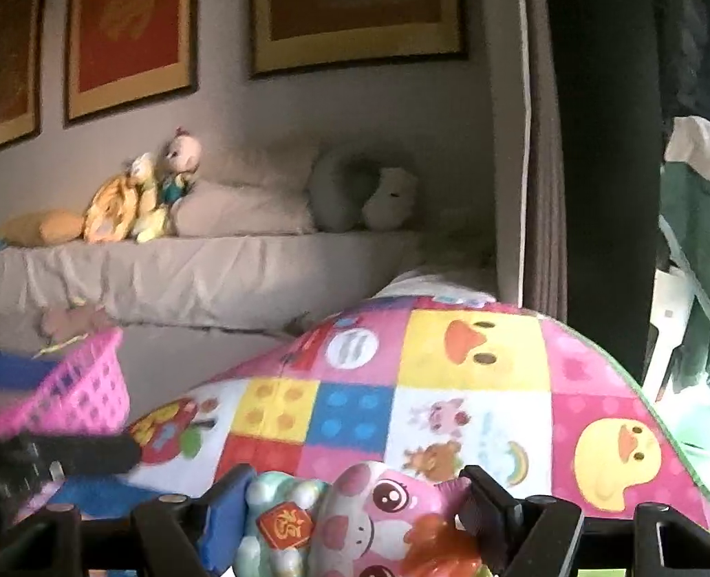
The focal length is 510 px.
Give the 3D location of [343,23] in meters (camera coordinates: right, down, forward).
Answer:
(-0.035, -0.840, 1.460)

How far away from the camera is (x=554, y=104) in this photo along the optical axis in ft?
2.873

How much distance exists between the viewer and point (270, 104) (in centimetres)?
158.0

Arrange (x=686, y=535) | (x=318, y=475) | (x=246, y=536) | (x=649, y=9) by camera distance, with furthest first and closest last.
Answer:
(x=649, y=9) → (x=318, y=475) → (x=246, y=536) → (x=686, y=535)

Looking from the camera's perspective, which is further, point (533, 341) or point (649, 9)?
point (649, 9)

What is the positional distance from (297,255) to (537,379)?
2.961 ft

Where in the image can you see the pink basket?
(67, 389)

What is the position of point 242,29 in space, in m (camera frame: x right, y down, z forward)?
(-0.377, -0.897, 1.565)

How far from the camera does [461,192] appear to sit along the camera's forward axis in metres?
1.446

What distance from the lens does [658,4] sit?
116.7 centimetres

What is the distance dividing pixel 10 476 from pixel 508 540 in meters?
0.134

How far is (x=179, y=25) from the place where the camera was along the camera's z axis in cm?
162.1

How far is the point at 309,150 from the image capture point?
1505 mm

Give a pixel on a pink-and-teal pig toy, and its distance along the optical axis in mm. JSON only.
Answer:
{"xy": [342, 540], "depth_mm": 102}

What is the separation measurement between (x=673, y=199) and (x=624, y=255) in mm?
412

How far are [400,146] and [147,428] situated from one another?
1.123 metres

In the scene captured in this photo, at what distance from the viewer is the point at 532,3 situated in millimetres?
808

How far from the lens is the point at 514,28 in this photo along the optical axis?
811 mm

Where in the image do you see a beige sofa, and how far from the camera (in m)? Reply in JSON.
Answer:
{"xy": [184, 279], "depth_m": 1.518}

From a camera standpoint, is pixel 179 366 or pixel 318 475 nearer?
pixel 318 475

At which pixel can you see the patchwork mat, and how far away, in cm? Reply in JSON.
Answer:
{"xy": [452, 382], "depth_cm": 63.6}
